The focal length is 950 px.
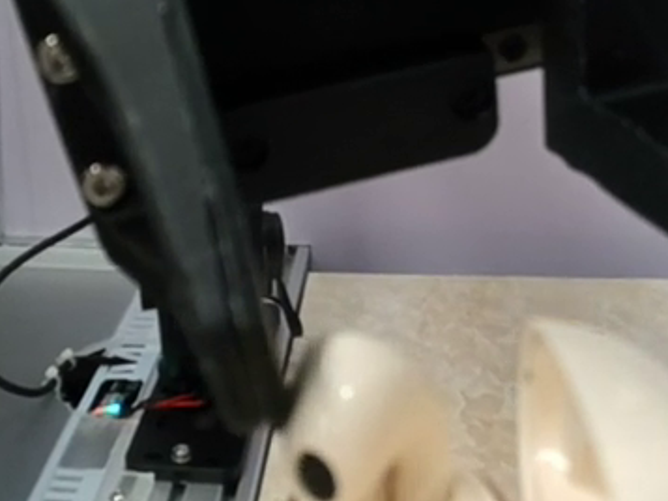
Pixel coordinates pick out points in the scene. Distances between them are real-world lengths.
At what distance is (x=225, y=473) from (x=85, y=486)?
0.271 ft

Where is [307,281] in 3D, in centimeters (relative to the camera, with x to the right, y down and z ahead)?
(-2.1, 2.5, 77.3)

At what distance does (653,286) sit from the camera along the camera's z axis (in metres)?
0.755

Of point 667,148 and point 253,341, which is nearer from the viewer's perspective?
point 253,341

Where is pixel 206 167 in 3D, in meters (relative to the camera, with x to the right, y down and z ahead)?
(-0.012, -0.008, 0.090)

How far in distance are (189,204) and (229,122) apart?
0.216 feet

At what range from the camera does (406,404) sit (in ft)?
0.307

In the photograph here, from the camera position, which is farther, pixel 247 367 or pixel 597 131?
pixel 597 131

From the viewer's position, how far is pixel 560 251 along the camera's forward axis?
32.01 inches

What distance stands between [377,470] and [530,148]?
710 mm

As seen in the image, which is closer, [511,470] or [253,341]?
[253,341]

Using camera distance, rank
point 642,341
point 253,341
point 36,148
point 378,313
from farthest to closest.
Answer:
point 36,148, point 378,313, point 642,341, point 253,341

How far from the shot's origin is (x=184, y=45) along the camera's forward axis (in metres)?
0.099

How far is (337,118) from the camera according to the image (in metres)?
0.156

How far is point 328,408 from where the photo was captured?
3.58 inches

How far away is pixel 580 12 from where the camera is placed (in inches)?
5.27

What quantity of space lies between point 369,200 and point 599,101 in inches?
26.22

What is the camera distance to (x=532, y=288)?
2.485 feet

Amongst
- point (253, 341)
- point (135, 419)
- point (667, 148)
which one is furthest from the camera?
point (135, 419)

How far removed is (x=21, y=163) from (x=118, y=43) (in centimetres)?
76.5

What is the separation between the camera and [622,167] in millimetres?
135

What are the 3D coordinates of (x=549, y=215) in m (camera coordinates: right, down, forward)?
(0.183, -0.029, 0.801)

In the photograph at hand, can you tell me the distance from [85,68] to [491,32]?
80mm
